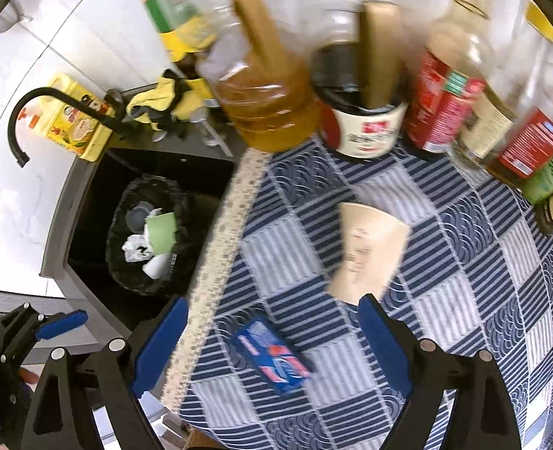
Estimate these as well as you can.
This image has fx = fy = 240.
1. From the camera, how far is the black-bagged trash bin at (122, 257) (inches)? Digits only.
17.4
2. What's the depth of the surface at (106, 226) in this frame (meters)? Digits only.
0.494
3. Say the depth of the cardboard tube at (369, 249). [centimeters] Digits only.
19.4
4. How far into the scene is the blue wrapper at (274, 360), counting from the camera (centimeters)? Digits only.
21.4
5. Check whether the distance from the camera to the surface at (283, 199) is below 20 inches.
yes
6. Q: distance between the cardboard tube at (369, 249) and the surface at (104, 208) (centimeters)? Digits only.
59.5
